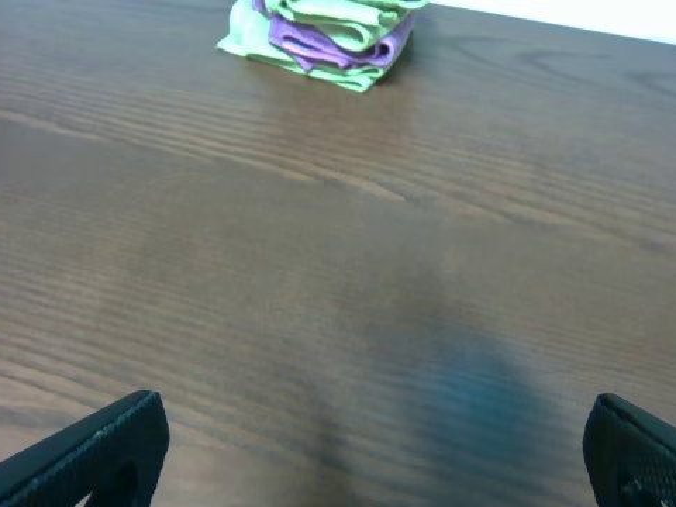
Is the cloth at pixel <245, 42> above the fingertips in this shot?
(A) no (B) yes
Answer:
(B)
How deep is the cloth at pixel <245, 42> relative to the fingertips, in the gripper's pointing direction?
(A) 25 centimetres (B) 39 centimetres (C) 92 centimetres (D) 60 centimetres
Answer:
(B)
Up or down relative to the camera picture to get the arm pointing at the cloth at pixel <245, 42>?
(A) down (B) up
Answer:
(B)
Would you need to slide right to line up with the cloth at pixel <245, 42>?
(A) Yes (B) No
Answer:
(B)
